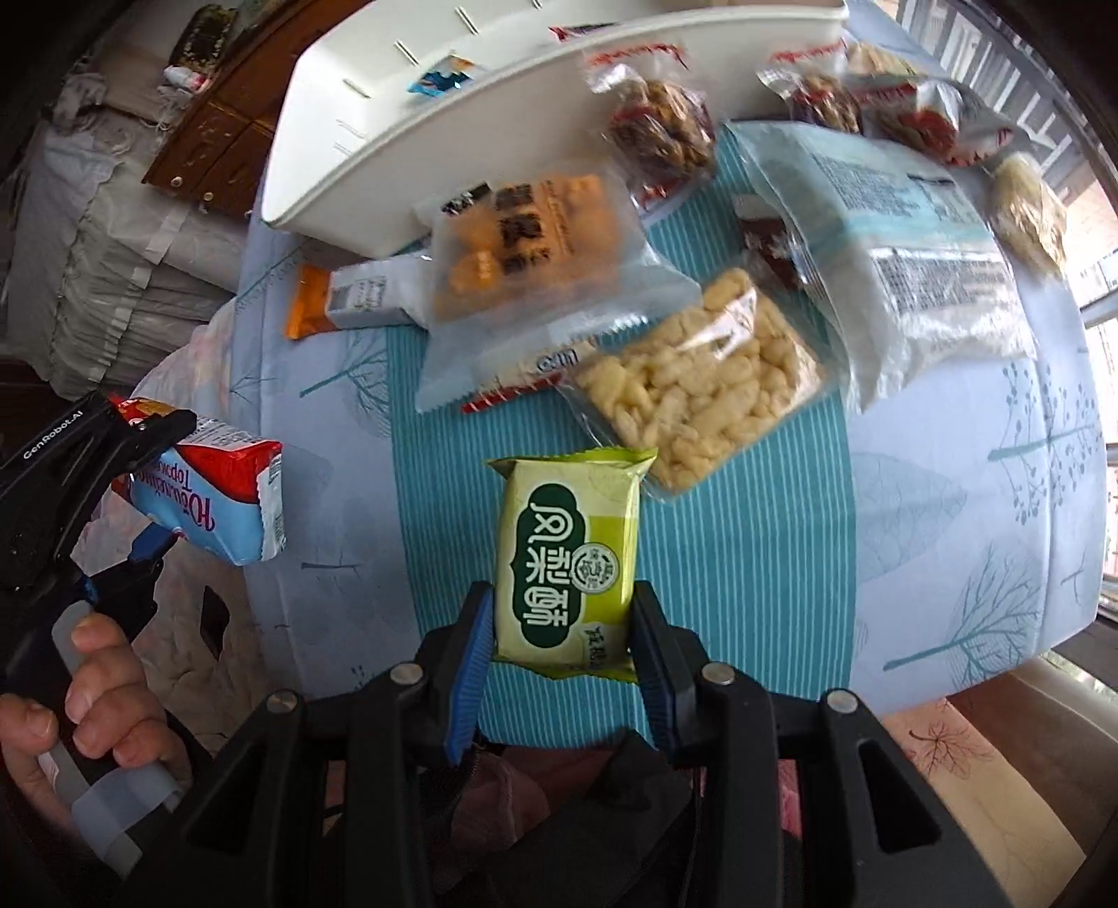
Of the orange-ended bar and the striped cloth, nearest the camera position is the striped cloth.
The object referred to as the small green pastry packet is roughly 60 millimetres long.
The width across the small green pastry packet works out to 37 millimetres.
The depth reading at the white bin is 132 millimetres.
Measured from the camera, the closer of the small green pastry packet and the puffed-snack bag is the small green pastry packet.
